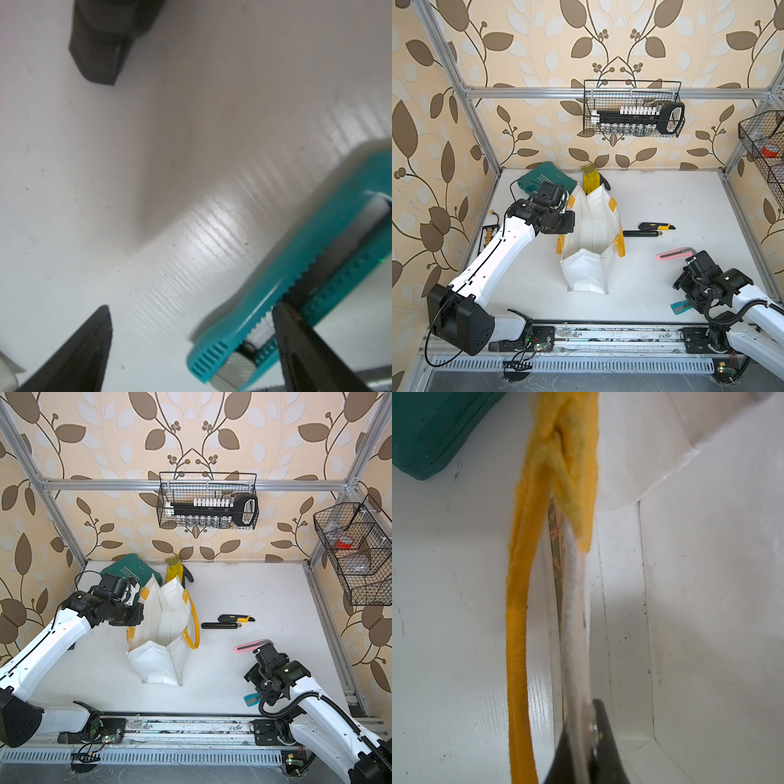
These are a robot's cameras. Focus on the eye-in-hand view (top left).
| tool tip to the teal art knife seen at column 331, row 244 (centimetres) | 7 |
